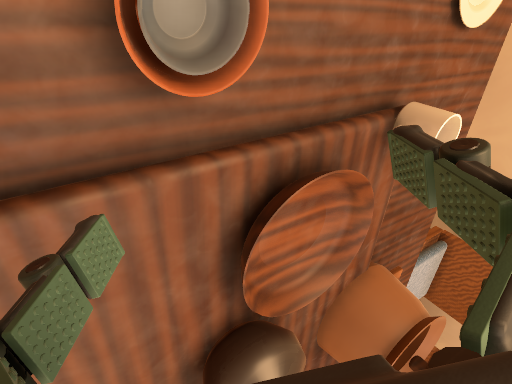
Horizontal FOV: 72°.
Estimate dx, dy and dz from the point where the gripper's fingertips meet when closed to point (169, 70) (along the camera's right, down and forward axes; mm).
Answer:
(-83, -124, 184)

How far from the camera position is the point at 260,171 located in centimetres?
46.4

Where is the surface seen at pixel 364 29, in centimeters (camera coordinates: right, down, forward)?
(16.0, -23.9, 51.8)

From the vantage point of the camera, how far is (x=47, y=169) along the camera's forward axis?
1.153ft

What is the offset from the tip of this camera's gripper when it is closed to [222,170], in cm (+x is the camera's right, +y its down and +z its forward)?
(-3.6, -2.8, 25.5)

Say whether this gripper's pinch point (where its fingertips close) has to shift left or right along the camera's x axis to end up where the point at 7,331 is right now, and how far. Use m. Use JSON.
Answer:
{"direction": "left", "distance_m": 0.071}

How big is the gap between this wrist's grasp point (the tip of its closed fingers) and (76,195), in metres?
0.24

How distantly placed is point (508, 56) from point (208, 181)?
2.17m

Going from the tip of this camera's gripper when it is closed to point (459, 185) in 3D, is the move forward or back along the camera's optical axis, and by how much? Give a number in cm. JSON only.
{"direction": "back", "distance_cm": 6.2}

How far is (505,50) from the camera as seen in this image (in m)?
1.90

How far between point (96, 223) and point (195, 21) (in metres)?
0.27

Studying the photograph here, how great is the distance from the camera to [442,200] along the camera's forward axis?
4.84 inches

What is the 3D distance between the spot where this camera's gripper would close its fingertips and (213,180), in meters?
0.26

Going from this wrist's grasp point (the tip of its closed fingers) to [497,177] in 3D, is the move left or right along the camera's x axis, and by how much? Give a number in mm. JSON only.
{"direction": "right", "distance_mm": 76}

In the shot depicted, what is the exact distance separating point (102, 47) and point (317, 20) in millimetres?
274

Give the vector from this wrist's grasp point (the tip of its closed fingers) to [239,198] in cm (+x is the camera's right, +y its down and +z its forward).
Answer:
(-1.8, 0.7, 29.4)

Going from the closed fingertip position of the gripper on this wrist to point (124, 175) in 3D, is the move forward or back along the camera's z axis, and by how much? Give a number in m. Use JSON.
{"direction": "forward", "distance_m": 0.199}

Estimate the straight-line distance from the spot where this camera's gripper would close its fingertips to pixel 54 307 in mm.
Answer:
90

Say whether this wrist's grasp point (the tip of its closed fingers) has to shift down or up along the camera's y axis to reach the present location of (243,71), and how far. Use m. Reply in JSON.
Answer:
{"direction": "up", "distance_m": 0.127}

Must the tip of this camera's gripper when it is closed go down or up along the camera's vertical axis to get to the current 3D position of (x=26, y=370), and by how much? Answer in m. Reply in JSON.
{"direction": "down", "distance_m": 0.058}
